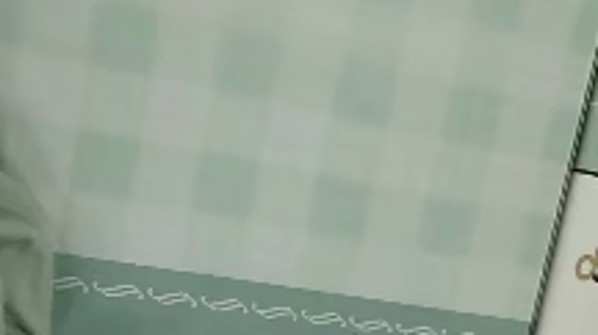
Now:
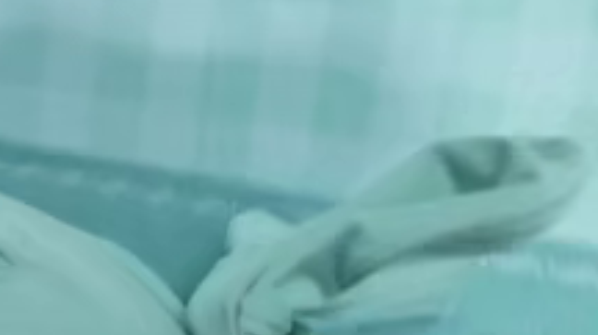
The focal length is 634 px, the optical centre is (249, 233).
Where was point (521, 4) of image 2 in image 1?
[271, 71]
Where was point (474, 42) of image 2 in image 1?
[232, 103]
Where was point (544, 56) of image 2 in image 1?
[291, 119]
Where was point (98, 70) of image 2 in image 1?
out of view
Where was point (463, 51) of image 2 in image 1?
[222, 110]
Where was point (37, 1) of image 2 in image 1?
out of view
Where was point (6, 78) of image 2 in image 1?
out of view
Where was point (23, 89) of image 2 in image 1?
out of view
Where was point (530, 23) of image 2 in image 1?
[278, 89]
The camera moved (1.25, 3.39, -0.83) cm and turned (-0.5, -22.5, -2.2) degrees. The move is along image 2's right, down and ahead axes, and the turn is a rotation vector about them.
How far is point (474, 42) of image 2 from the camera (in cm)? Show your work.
In image 1: (232, 103)
Lens distortion: small
With the camera's turn undone = (232, 103) rotated by (0.5, 22.5, 2.2) degrees = (498, 92)
Shift in y = 92 - 42 = 50 px
Pixels from centre = 92 - 233 = -141 px
Depth = (focal length · move down - pixels from centre · move ahead) / shift = (634 · 3.39 - (-141) · (-0.83)) / 50 = (2149.26 - 117.03) / 50 = 2032.23 / 50 = 40.6 cm
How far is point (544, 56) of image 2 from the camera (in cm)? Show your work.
In image 1: (291, 119)
Lens distortion: small
With the camera's turn undone = (291, 119) rotated by (0.5, 22.5, 2.2) degrees = (568, 107)
Shift in y = 107 - 56 = 51 px
Pixels from centre = 107 - 233 = -126 px
Depth = (focal length · move down - pixels from centre · move ahead) / shift = (634 · 3.39 - (-126) · (-0.83)) / 51 = (2149.26 - 104.58) / 51 = 2044.68 / 51 = 40.1 cm
